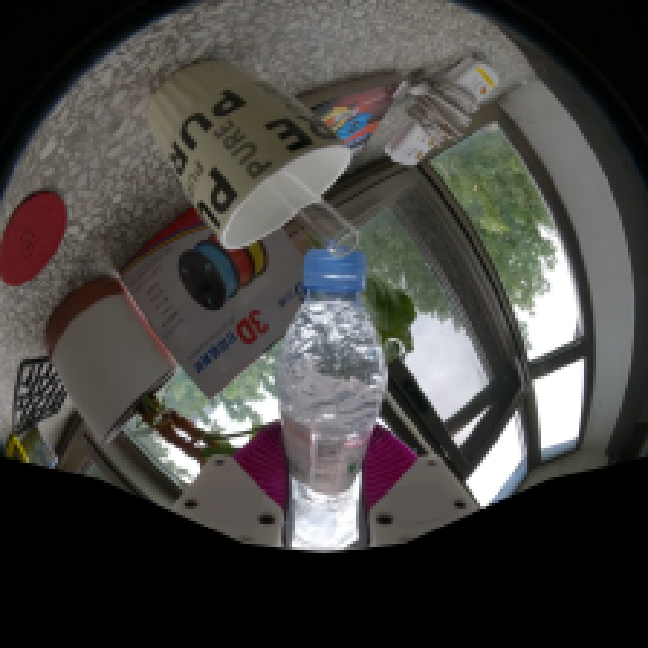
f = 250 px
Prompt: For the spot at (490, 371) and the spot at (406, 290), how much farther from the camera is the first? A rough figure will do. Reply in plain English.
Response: Behind the spot at (406, 290), at a greater camera distance, sits the spot at (490, 371), by 17 cm.

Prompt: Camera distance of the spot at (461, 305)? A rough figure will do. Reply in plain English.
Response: The distance from the camera to the spot at (461, 305) comes out to 83 cm.

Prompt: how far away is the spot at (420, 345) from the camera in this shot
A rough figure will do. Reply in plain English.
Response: The camera is separated from the spot at (420, 345) by 78 cm.

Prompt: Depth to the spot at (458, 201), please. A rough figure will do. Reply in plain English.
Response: The camera sees the spot at (458, 201) at a depth of 76 cm.

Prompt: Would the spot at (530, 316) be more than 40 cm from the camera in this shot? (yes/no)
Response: Yes

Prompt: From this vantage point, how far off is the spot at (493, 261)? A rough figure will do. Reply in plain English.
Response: In this image, the depth of the spot at (493, 261) is roughly 81 cm.

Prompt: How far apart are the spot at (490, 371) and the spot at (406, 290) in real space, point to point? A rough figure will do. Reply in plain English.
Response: The spot at (406, 290) lies at a distance from the spot at (490, 371) of about 59 cm.

